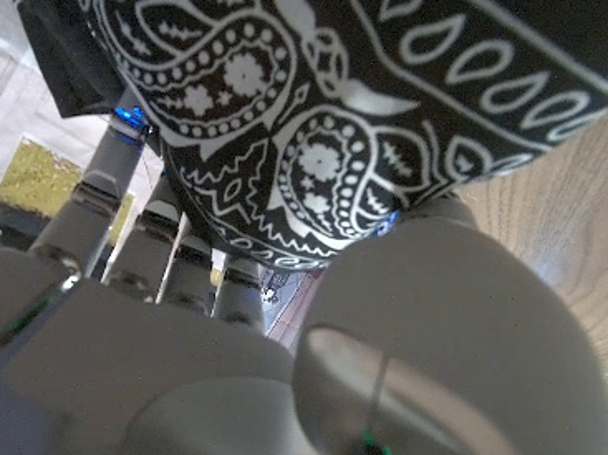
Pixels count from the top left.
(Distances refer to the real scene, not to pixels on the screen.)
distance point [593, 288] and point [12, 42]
520mm
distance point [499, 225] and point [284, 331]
741mm
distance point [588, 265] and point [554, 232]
39mm
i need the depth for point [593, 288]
314mm
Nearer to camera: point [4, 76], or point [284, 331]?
point [4, 76]
